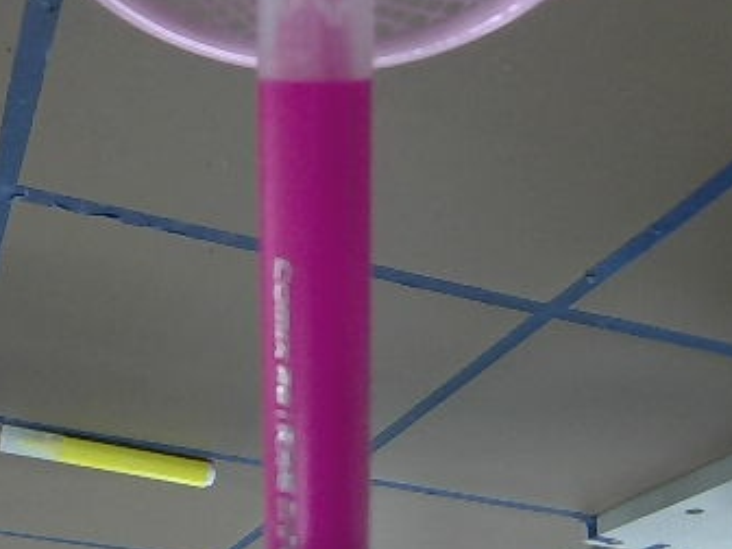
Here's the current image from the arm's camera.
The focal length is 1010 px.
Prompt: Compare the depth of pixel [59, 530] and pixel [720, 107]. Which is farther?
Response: Pixel [59, 530]

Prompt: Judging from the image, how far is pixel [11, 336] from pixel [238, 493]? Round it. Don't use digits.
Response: Twenty-five centimetres

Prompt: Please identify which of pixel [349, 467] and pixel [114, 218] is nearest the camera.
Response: Pixel [349, 467]

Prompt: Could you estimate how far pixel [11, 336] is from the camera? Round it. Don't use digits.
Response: Forty-seven centimetres

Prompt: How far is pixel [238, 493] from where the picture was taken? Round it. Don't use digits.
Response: Sixty-eight centimetres

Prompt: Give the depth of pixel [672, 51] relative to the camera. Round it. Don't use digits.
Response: Thirty-one centimetres

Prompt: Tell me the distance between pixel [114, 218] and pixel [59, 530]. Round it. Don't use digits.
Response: Forty-six centimetres

